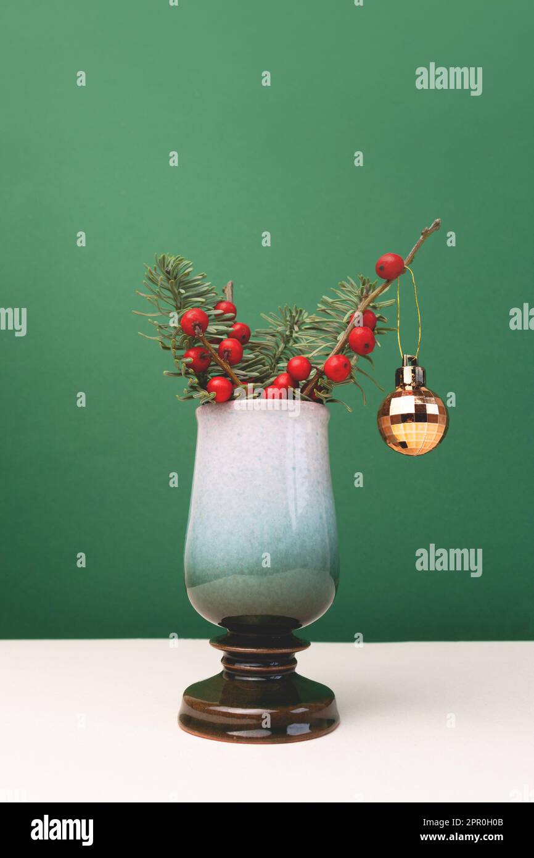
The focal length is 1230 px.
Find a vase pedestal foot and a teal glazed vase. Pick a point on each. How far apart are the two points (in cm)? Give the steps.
Vase pedestal foot: at (259, 695), depth ≈ 55.8 cm
Teal glazed vase: at (261, 566), depth ≈ 55.3 cm
Offset across the image ≈ 5.9 cm
Depth offset = 55.8 - 55.3 = 0.5 cm
Distance = sqrt(offset across the image^2 + depth offset^2) = sqrt(5.9^2 + 0.5^2) = 5.9 cm
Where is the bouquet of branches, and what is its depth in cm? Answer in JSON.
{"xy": [274, 345], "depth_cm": 61.0}
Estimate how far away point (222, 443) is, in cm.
56.8
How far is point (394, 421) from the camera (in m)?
0.589
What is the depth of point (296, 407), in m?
0.565
